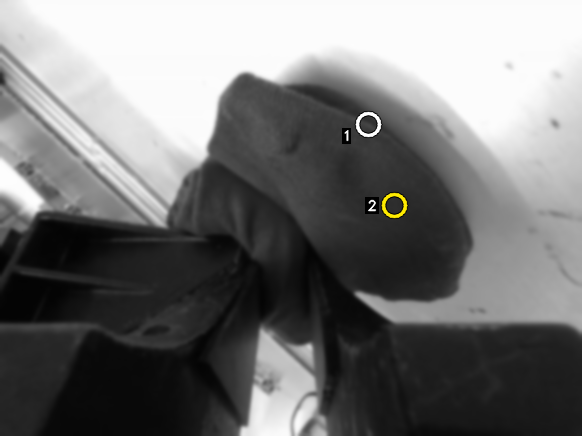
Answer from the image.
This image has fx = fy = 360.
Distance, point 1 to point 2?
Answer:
0.8 inches
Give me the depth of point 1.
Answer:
3.2 inches
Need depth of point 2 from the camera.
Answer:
3.5 inches
